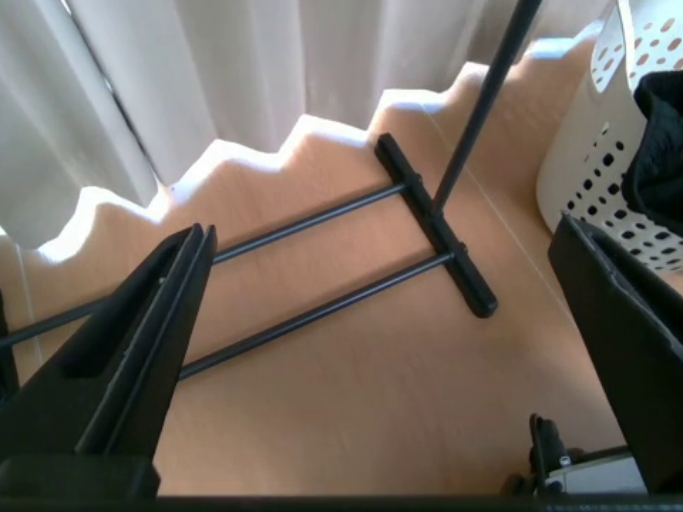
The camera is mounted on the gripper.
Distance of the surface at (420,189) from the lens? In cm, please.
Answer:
86.4 cm.
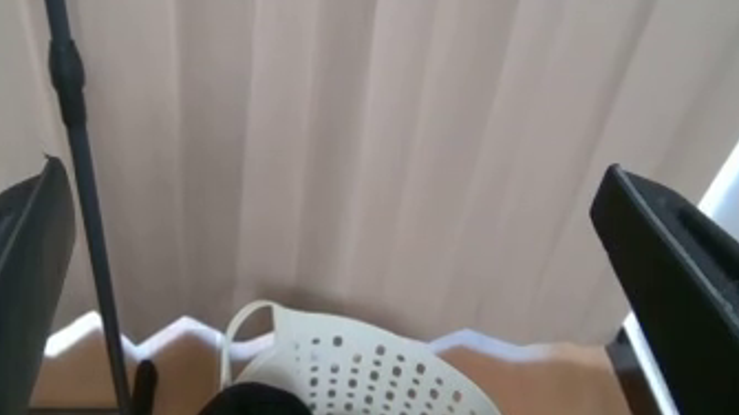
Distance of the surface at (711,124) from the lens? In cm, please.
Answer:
117.5 cm.
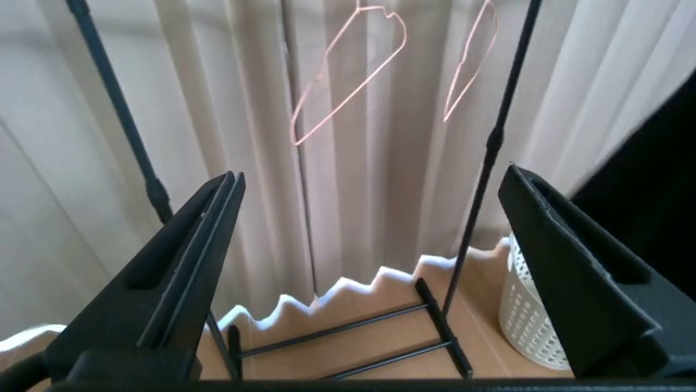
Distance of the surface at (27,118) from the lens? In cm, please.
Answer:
75.4 cm.
